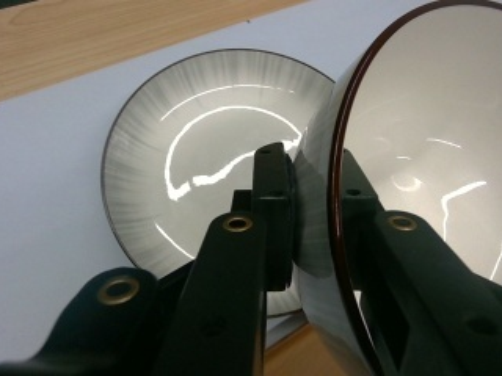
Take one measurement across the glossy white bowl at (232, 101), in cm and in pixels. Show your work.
Real size ≈ 16.0 cm
Opposite edges: (113, 228), (278, 55)
Size in the image = √((278 - 113)² + (228 - 55)²) = 239 px
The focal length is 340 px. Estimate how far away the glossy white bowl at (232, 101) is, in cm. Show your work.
Depth = focal length · real size / size in the image = 340 · 16.0 / 239 = 22.8 cm
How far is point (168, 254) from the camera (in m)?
0.204
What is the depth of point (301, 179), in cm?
9.4
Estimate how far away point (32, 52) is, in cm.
26.9
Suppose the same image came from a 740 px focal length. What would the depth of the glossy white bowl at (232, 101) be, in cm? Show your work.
Depth = focal length · real size / size in the image = 740 · 16.0 / 239 = 49.5 cm
